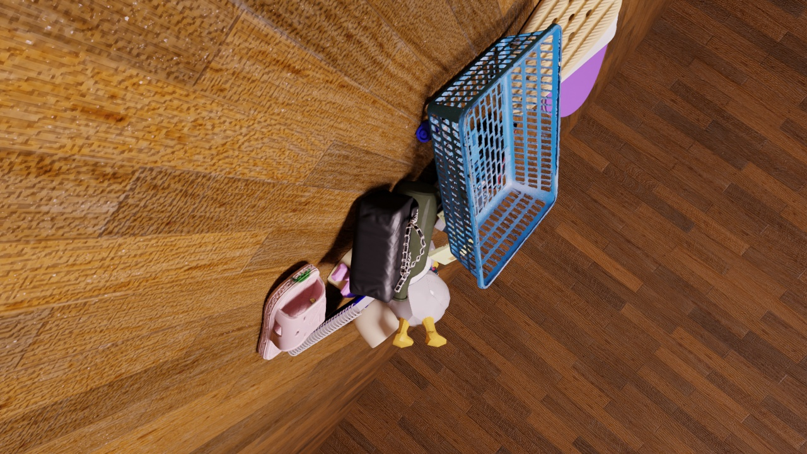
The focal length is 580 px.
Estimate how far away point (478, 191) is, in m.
1.257
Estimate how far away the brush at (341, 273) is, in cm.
96.9
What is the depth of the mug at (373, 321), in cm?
135.7
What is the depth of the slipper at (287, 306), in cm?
86.4
